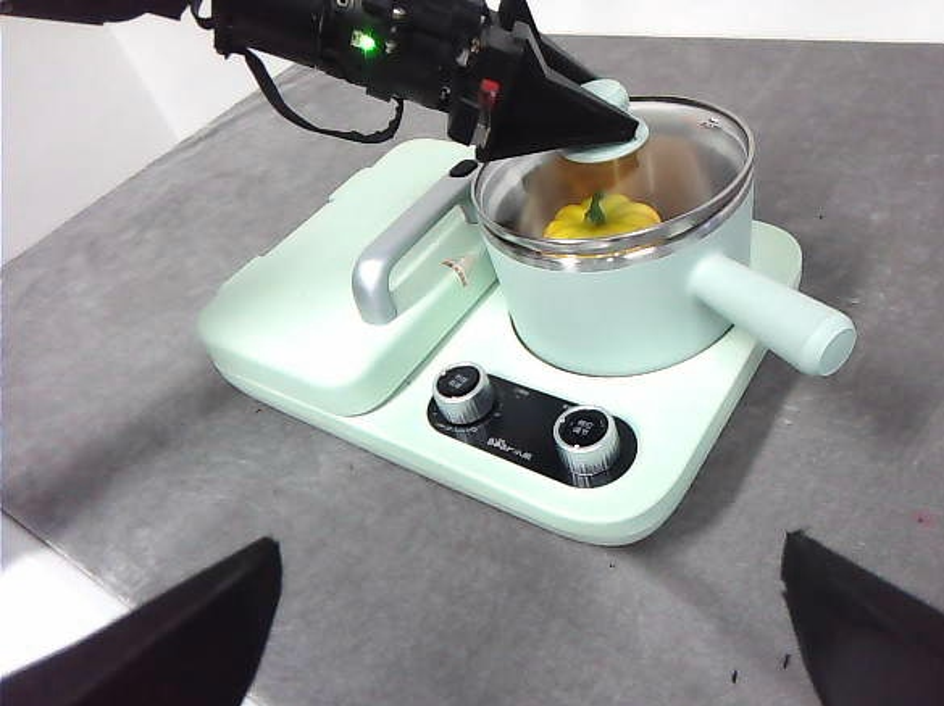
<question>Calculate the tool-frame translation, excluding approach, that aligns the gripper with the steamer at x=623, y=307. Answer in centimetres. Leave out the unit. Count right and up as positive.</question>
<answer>4.9, -2.8</answer>
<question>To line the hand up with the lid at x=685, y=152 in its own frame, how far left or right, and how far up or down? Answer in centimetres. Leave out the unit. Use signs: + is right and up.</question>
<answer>9.1, 4.5</answer>
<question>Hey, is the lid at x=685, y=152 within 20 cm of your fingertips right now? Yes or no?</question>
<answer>no</answer>
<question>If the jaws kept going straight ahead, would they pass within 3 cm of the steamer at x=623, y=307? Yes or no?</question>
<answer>no</answer>
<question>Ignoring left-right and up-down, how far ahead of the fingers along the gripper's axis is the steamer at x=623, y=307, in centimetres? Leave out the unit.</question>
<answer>26.7</answer>
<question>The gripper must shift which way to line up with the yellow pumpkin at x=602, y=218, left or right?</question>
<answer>right</answer>
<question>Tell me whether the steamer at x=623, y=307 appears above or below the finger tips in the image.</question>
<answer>above</answer>
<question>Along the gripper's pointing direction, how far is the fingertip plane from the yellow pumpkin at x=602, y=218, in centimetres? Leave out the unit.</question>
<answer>34.6</answer>
